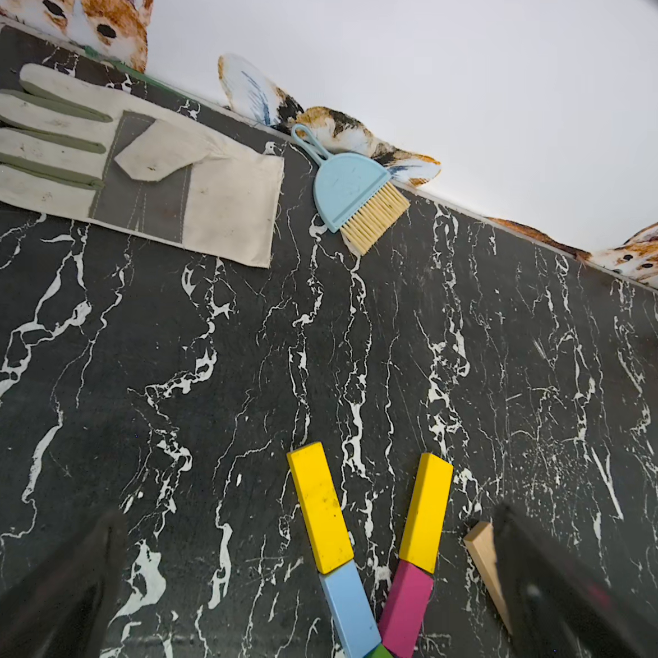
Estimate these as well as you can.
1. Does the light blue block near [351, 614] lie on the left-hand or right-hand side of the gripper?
right
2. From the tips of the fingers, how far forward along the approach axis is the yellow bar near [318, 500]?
14.9 cm
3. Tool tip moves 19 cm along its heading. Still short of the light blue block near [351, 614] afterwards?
no
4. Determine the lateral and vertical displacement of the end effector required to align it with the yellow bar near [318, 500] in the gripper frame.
right: 0.5 cm; down: 18.1 cm
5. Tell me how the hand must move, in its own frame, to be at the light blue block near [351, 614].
right: 3.1 cm; down: 24.0 cm; forward: 10.0 cm
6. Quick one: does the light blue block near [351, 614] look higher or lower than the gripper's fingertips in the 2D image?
lower
